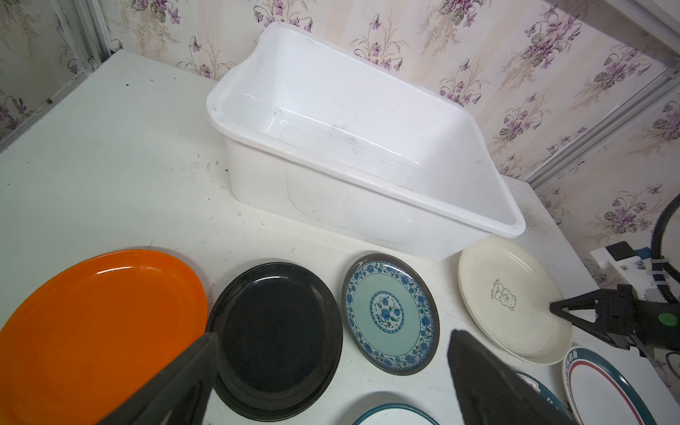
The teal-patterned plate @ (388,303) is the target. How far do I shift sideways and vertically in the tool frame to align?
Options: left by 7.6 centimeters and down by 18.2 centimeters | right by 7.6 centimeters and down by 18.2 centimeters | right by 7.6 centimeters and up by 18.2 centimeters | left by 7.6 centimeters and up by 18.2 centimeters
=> right by 7.6 centimeters and down by 18.2 centimeters
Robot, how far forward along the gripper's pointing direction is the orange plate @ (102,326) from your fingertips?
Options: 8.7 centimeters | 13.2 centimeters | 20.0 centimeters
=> 8.7 centimeters
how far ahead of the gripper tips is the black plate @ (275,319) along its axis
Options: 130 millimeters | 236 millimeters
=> 130 millimeters
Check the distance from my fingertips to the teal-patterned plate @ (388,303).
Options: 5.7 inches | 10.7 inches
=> 10.7 inches
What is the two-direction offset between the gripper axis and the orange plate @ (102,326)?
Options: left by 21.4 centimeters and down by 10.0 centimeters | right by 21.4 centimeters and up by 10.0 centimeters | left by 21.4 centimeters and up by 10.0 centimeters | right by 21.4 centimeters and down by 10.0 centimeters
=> left by 21.4 centimeters and down by 10.0 centimeters
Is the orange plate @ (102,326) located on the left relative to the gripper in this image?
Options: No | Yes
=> Yes
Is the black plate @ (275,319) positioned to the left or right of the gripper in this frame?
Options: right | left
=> left
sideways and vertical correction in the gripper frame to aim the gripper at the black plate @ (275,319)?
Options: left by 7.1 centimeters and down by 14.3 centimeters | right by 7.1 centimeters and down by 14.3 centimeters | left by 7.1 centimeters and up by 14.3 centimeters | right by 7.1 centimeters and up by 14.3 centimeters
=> left by 7.1 centimeters and down by 14.3 centimeters
